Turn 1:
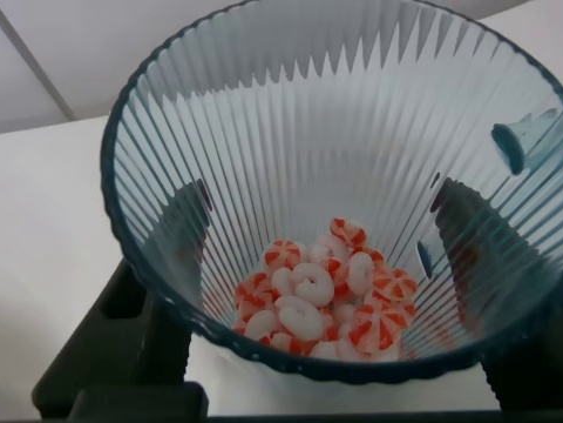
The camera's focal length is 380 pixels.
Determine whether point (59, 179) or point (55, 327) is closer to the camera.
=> Point (55, 327)
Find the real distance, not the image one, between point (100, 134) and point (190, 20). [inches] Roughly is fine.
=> 4 inches
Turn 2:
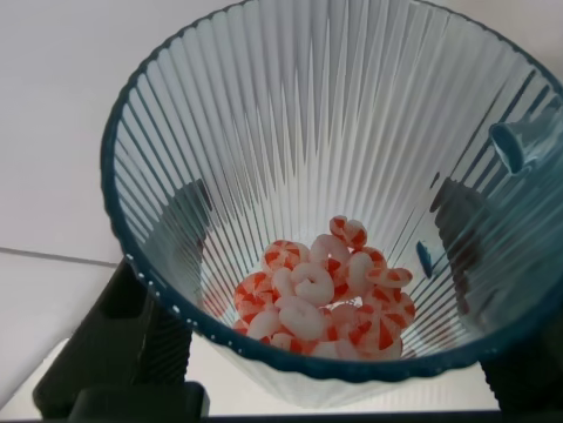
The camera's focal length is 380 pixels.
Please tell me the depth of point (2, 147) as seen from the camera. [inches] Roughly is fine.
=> 12 inches
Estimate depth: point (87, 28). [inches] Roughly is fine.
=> 11 inches
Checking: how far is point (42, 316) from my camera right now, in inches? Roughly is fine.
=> 17 inches
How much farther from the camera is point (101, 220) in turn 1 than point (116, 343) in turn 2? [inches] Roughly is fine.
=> 5 inches
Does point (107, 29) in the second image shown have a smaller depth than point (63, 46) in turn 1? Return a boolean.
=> False
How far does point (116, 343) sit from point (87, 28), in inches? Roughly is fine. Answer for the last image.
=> 11 inches
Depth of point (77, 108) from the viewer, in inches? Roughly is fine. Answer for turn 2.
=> 12 inches
